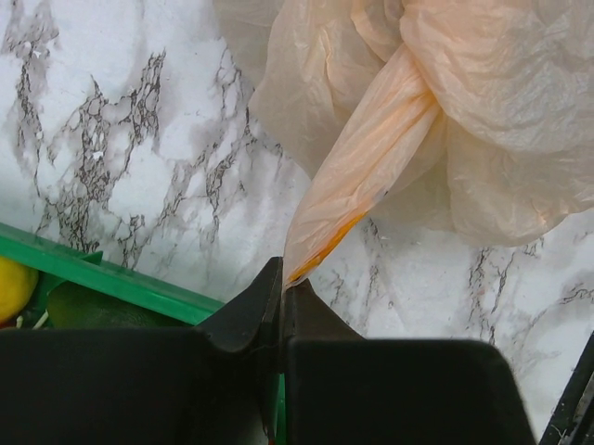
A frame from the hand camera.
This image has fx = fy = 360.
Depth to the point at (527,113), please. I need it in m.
about 0.139 meters
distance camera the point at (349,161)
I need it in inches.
about 4.8 inches
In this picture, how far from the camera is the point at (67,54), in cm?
about 26.8 centimeters
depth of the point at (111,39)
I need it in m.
about 0.266 meters
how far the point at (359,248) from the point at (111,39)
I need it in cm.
about 24.1 centimeters
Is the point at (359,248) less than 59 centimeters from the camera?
yes
